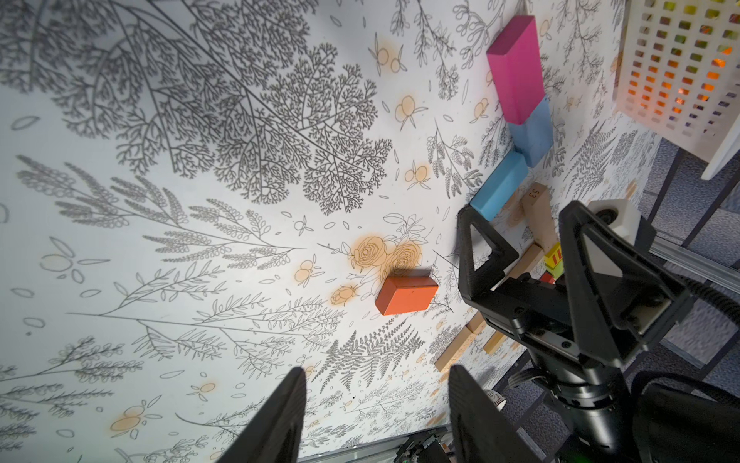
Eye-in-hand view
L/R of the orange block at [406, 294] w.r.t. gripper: right
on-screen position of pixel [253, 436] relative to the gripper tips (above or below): below
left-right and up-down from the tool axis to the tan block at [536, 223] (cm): right by 20, then down by 5
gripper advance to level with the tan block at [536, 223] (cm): 23
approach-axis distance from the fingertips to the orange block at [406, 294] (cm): 12
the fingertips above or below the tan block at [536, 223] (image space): below
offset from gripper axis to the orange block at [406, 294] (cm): right by 3, then down by 6
